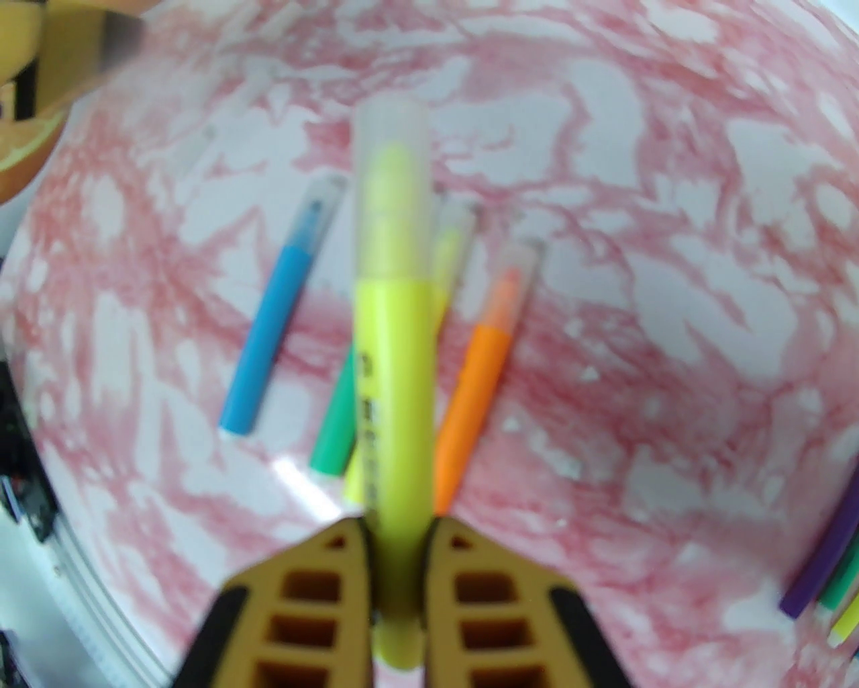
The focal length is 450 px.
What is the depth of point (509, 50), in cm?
20.0
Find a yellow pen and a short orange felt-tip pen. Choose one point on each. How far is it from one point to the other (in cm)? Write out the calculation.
Yellow pen: pixel (394, 342), depth ≈ 7.9 cm
Short orange felt-tip pen: pixel (490, 342), depth ≈ 16.5 cm
Offset in the image plane ≈ 3.4 cm
Depth offset = 16.5 - 7.9 = 8.6 cm
Straight-line distance = √(offset in the image plane² + depth offset²) = √(3.4² + 8.6²) = 9.2 cm
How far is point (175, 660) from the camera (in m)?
0.200
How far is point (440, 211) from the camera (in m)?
0.195
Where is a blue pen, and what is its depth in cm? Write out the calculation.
Location: (323, 197)
Edges: (262, 296), (293, 308)
Span in pixels = √((293 - 262)² + (308 - 296)²) = 33 px
Actual span ≈ 1.5 cm
Depth = focal length × actual span / span in pixels = 450 × 1.5 / 33 = 20.5 cm
